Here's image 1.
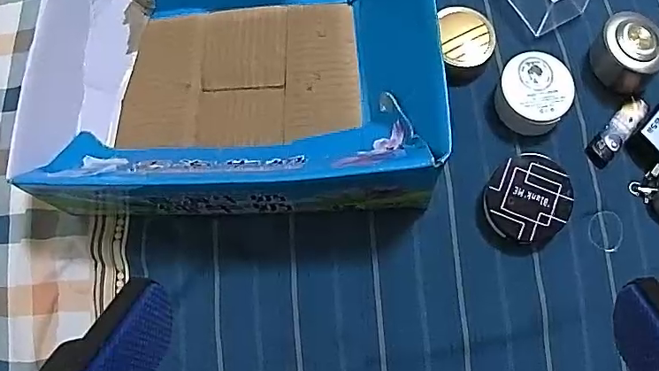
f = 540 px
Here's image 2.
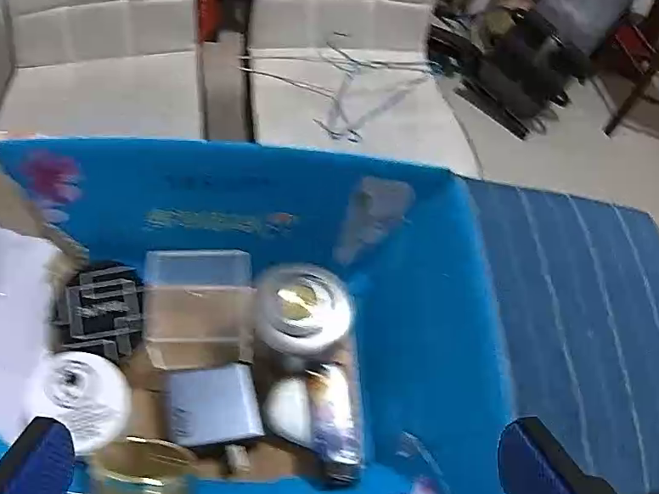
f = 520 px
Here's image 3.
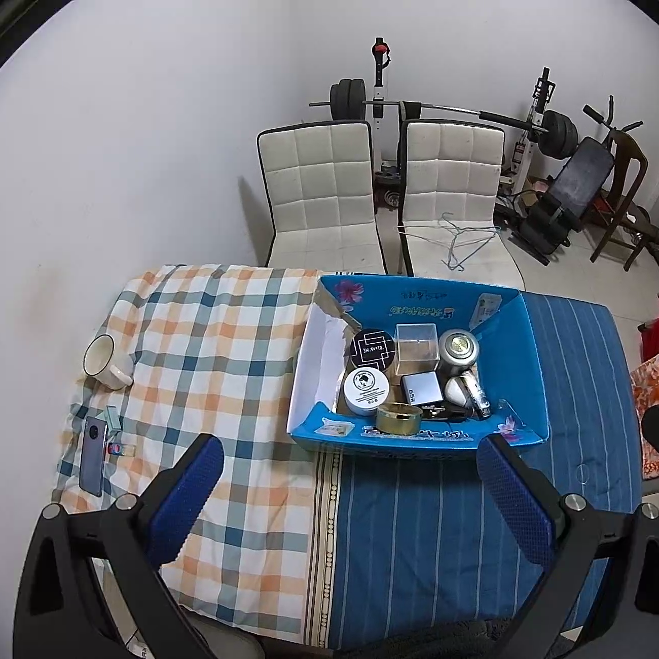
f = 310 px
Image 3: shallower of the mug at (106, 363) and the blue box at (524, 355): the blue box
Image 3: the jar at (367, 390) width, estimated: 2.7 in
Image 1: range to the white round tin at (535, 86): 19.3 in
